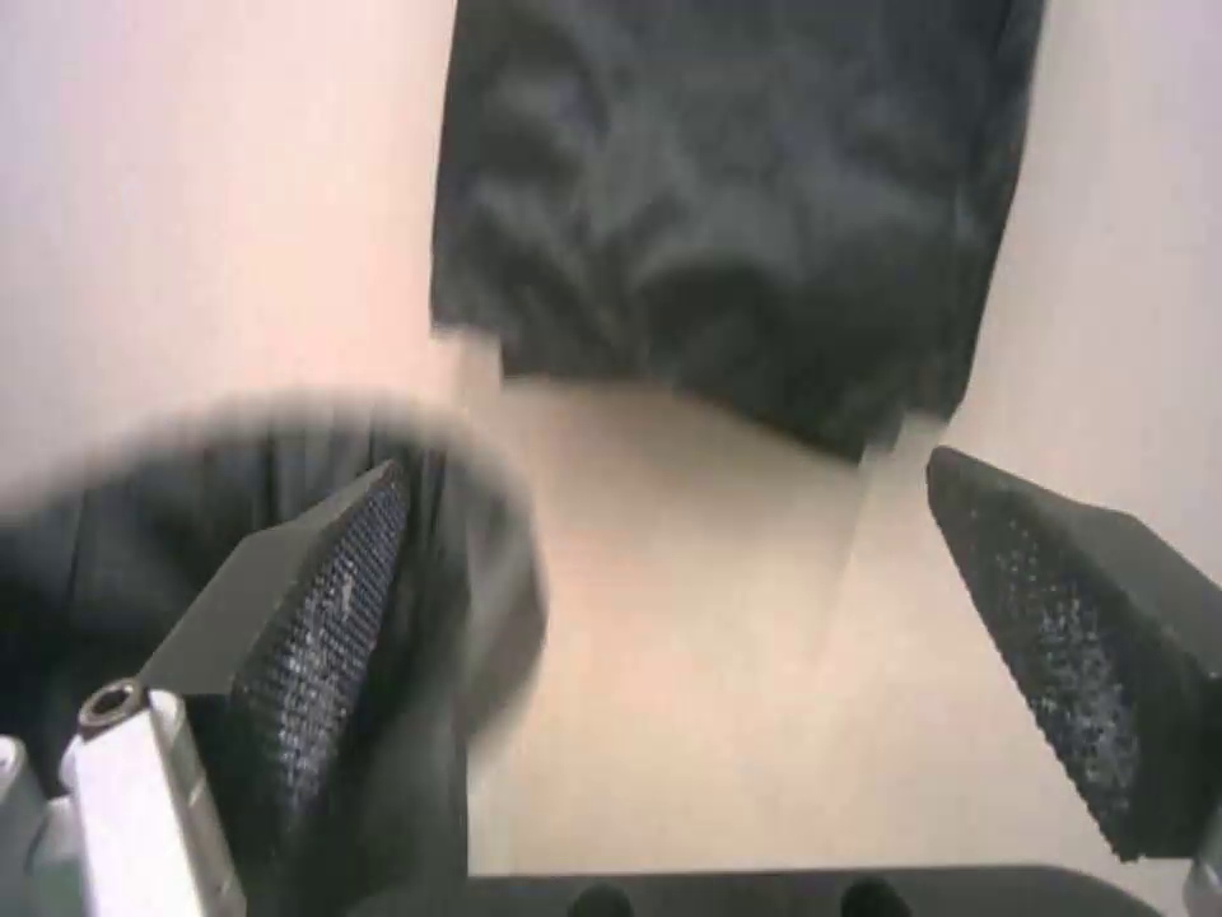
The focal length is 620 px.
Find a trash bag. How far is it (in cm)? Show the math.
Position in the image: (732, 201)
Endpoints: (439, 178), (1001, 234)
Size in pixels = √((1001 − 439)² + (234 − 178)²) = 565 px
Physical size ≈ 32.8 cm
Distance = focal length × physical size / size in pixels = 620 × 32.8 / 565 = 36.0 cm
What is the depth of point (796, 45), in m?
0.344
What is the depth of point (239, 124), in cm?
51.9
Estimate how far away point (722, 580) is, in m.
0.457
